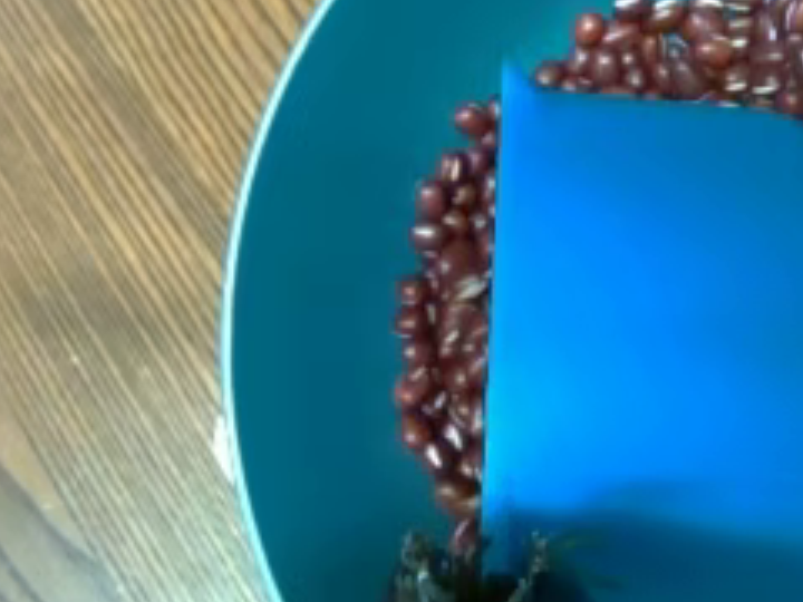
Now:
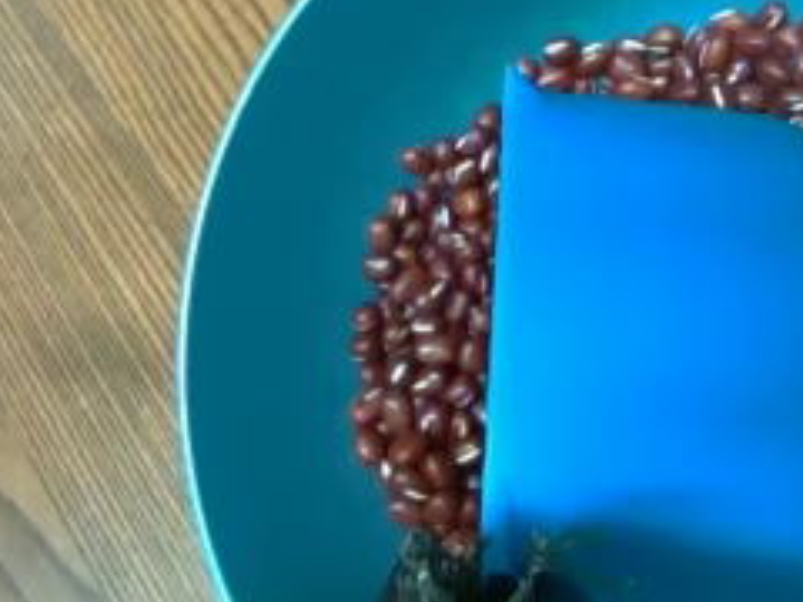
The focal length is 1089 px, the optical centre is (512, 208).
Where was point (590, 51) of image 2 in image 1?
[663, 7]
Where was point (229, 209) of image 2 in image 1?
[278, 173]
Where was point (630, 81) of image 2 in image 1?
[708, 41]
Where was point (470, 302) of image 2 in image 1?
hidden
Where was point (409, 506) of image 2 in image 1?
[460, 494]
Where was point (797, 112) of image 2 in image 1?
out of view
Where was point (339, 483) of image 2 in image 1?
[384, 463]
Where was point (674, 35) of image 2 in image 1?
out of view
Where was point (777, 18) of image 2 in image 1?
out of view
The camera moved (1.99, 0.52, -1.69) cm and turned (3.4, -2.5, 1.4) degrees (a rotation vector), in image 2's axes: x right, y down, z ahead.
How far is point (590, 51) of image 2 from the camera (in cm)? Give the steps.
Same point in image 1: (663, 7)
Lens distortion: small
With the camera's turn undone = (663, 7) rotated by (-3.4, 2.5, -1.4) degrees = (706, 68)
Disparity in x = 706 - 590 = 116 px
Pixels from centre = 706 - 512 = 194 px
Depth = (focal length * move right - pixels from centre * move ahead) / disparity = (1089 * 1.99 - 194 * (-1.69)) / 116 = (2167.11 - (-327.86)) / 116 = 2494.97 / 116 = 21.5 cm
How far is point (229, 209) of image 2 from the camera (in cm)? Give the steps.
Same point in image 1: (278, 173)
Lens distortion: small
With the camera's turn undone = (278, 173) rotated by (-3.4, 2.5, -1.4) degrees = (327, 243)
Disparity in x = 327 - 229 = 98 px
Pixels from centre = 327 - 512 = -185 px
Depth = (focal length * move right - pixels from centre * move ahead) / disparity = (1089 * 1.99 - (-185) * (-1.69)) / 98 = (2167.11 - 312.65) / 98 = 1854.46 / 98 = 18.9 cm
